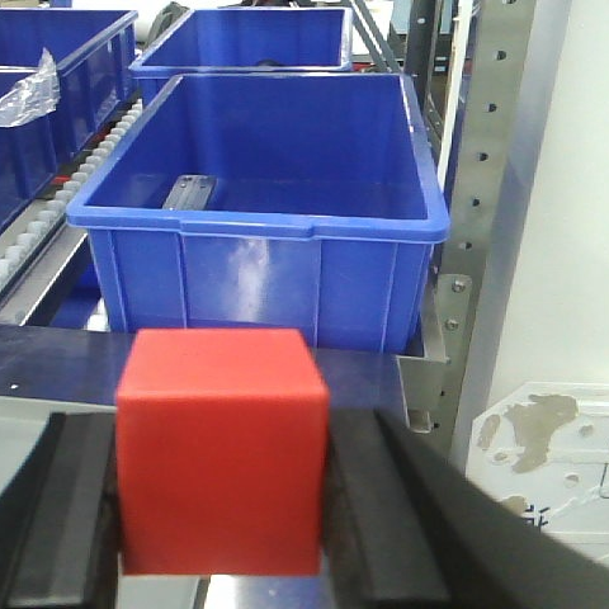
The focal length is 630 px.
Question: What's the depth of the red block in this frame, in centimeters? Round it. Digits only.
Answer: 10

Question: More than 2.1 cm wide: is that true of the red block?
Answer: yes

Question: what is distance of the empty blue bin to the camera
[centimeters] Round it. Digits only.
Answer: 55

